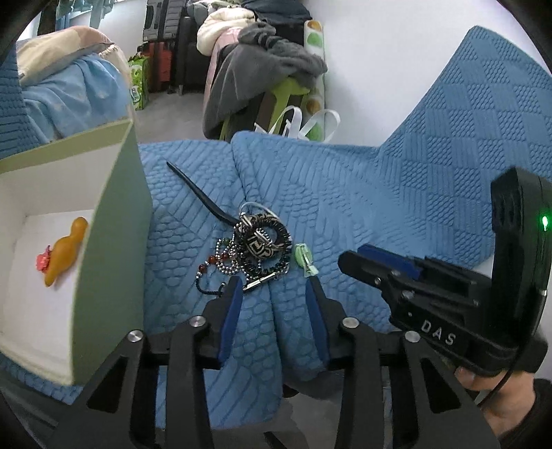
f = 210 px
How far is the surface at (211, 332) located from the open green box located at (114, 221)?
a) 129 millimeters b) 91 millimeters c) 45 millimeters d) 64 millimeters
b)

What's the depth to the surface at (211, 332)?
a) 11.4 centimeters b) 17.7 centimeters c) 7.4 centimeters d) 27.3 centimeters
c)

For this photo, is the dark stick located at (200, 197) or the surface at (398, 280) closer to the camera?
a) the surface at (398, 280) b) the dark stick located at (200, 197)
a)

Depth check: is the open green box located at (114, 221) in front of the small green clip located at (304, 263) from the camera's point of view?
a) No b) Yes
b)

